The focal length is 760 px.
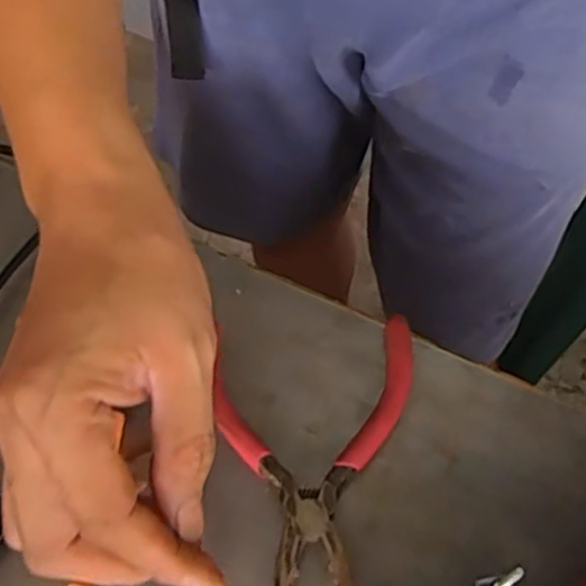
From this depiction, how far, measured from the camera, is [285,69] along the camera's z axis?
0.523 meters

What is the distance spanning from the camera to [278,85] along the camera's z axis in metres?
0.543

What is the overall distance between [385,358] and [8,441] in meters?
0.179

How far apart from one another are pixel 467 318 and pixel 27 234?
348 mm

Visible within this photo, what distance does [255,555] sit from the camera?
318 millimetres

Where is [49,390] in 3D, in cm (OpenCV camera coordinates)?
(-7.5, 3.0, 23.2)

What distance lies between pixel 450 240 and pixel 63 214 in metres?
0.355

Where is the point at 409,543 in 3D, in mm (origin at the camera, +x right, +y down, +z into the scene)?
(48, 104, 318)

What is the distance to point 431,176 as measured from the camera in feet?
1.777

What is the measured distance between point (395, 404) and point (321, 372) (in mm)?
39

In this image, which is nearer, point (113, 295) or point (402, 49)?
point (113, 295)

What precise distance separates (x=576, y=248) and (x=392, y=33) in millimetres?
265

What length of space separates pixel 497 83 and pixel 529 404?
218 mm

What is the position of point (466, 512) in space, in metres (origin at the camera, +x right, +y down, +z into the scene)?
(0.073, 0.092, 0.324)

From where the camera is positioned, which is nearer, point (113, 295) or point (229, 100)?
point (113, 295)

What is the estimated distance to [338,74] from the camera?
1.734 ft

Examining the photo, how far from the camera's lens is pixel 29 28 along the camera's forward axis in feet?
0.894

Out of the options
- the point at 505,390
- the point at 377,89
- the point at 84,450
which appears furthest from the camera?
the point at 377,89

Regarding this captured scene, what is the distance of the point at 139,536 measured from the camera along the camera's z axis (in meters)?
0.243

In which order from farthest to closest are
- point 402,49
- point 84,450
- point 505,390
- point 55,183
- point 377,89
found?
point 377,89, point 402,49, point 505,390, point 55,183, point 84,450

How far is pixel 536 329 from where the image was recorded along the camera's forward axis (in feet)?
2.300

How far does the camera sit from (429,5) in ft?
1.409

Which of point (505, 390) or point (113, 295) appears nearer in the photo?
point (113, 295)
